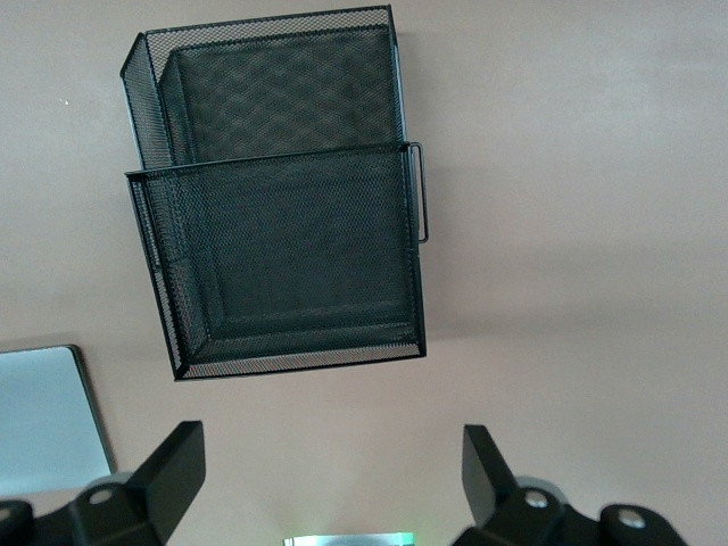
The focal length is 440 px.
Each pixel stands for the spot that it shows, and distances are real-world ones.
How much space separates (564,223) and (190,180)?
437 mm

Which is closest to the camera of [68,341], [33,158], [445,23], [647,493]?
[445,23]

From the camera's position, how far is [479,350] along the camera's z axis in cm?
58.2

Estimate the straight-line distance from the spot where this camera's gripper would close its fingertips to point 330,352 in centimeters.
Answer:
27.4

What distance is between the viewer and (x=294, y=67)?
0.49 m

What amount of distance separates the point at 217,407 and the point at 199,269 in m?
0.21

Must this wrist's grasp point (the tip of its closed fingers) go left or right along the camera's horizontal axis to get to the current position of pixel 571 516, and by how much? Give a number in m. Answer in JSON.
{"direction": "right", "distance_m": 0.060}

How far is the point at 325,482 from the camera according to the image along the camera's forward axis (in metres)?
0.63

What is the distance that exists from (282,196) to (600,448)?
21.98 inches

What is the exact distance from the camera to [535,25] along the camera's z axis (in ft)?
1.59

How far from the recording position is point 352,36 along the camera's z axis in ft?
1.59

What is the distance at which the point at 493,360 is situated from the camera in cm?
58.5

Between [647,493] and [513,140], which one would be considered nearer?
[513,140]

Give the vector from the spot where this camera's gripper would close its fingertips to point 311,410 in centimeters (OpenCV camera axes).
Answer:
(-6.6, 12.6, 44.0)

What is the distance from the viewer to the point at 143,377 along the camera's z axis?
59.0 centimetres

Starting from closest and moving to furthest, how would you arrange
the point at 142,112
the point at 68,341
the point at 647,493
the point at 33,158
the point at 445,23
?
the point at 142,112, the point at 445,23, the point at 33,158, the point at 68,341, the point at 647,493

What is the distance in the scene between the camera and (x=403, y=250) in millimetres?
542

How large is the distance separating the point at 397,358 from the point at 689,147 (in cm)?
43.4

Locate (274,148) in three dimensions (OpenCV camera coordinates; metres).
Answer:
(-0.108, -0.148, 0.516)

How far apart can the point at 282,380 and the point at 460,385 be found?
0.24m

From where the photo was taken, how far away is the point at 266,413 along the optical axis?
0.60 meters

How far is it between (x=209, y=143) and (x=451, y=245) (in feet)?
1.02

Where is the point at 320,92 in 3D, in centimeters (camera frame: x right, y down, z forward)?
(-5.3, -20.8, 50.0)

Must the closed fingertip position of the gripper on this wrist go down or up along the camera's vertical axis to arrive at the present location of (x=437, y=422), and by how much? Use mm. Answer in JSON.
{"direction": "down", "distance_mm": 145}

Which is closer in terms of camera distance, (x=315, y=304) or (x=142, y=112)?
(x=142, y=112)

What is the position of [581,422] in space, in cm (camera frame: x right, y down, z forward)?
(30.0, 20.6, 61.0)

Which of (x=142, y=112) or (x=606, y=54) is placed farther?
(x=606, y=54)
